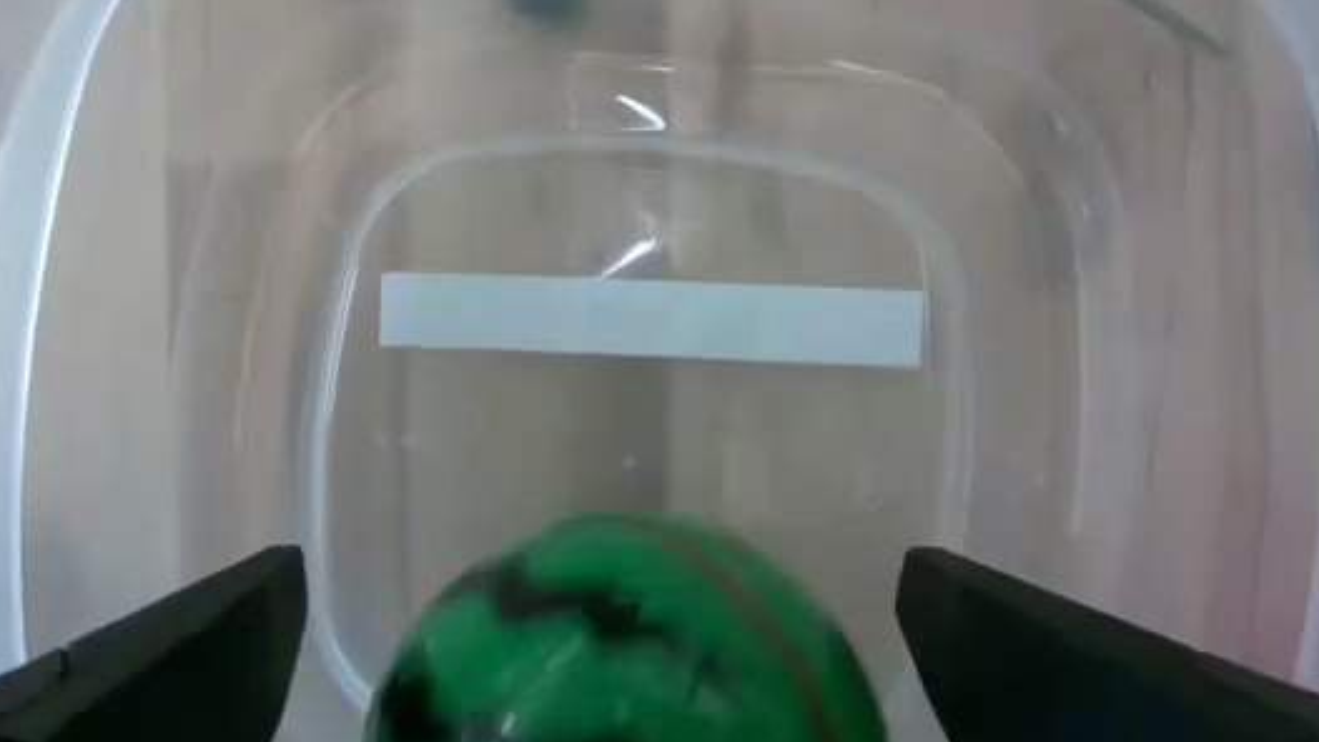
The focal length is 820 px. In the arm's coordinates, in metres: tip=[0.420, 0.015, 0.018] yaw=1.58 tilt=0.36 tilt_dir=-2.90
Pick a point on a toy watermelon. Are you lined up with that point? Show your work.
Toy watermelon: at (628, 738)
Going straight down, the gripper lands at: (623, 589)
Offset right in the image: about 0.000 m
Offset up in the image: about -0.013 m
Image right, in the arm's axes = (cos(yaw), sin(yaw)) = (cos(1.58), sin(1.58)) = (-0.009, 1.000)
Image up, in the arm's axes = (-sin(yaw), cos(yaw)) = (-1.000, -0.009)
Move = offset right * image right + offset up * image up = 0.000 * (-0.009, 1.000) + (-0.013) * (-1.000, -0.009) = (0.013, 0.000) m
Target = tip + move = (0.420, 0.015) + (0.013, 0.000) = (0.433, 0.015) m
Length of the move = sqrt(0.013^2 + 0.000^2) = 0.013 m
Lined up (within 0.02 m)? 0.013 < 0.02, so yes
